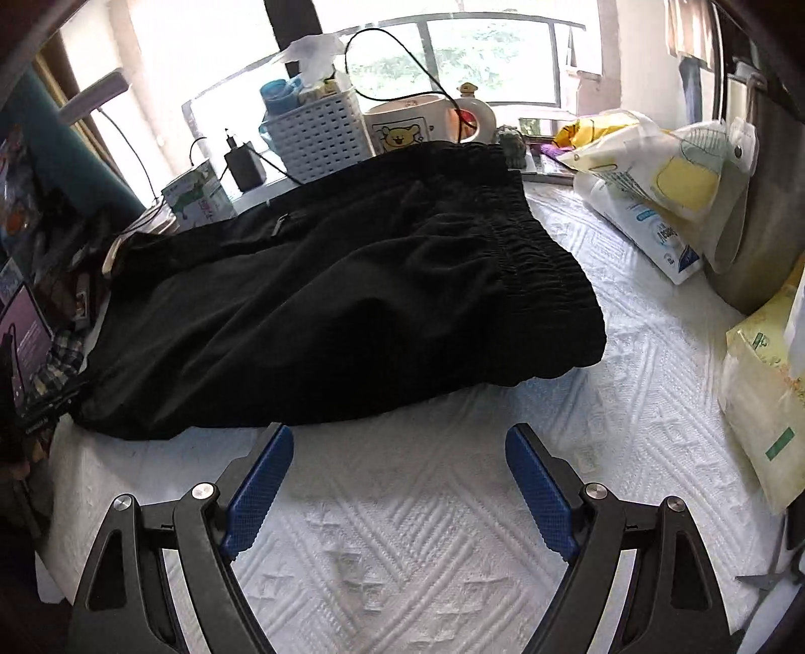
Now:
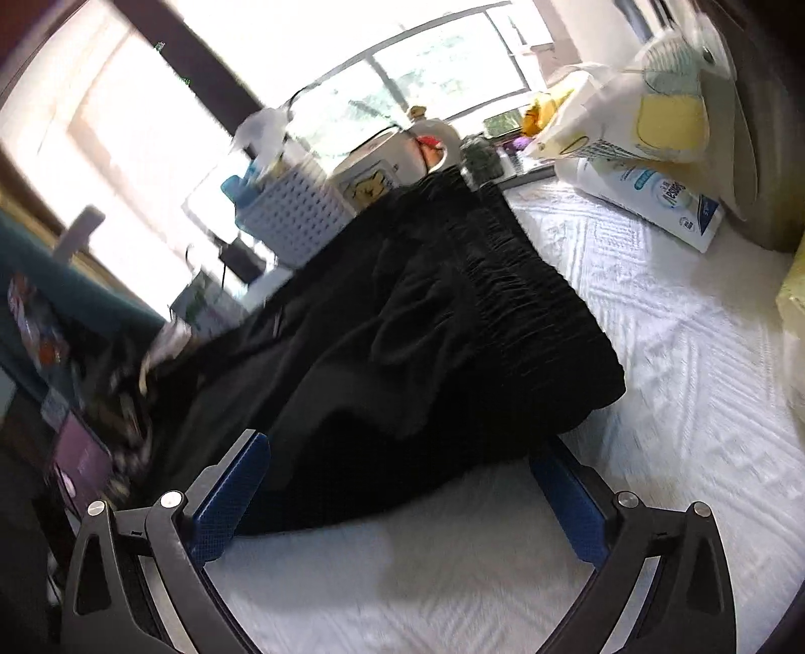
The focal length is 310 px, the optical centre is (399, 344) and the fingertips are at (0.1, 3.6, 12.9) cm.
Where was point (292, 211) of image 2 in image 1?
[322, 132]
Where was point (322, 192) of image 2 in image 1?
[355, 125]
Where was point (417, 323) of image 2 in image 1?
[451, 253]
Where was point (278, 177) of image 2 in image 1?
[322, 97]
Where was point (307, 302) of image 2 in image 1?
[315, 214]
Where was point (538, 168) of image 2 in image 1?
[557, 175]
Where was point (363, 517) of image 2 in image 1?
[345, 421]
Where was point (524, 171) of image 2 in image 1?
[544, 172]
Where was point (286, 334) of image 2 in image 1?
[288, 236]
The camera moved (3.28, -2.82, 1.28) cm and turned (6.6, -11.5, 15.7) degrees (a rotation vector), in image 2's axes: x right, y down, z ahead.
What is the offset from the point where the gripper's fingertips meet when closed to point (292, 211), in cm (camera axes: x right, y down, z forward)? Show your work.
Match in image 1: (322, 132)
Lens distortion: too large to triangulate
Depth ≈ 28.2 cm
Right of the camera ≈ -10.9 cm
Down from the camera ≈ -13.7 cm
From the fingertips = (right, down, depth) - fingertips = (-10.9, -13.7, 28.2) - (0.1, 3.6, 12.9) = (-11.0, -17.3, 15.3) cm
Would closing now pinch that exact spot? no
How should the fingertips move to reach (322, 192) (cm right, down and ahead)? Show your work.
Match in image 1: (355, 125)
Lens distortion: too large to triangulate
Depth ≈ 28.1 cm
Right of the camera ≈ -7.9 cm
Down from the camera ≈ -15.4 cm
From the fingertips = (right, down, depth) - fingertips = (-7.9, -15.4, 28.1) - (0.1, 3.6, 12.9) = (-8.0, -19.0, 15.2) cm
Would closing now pinch that exact spot? no
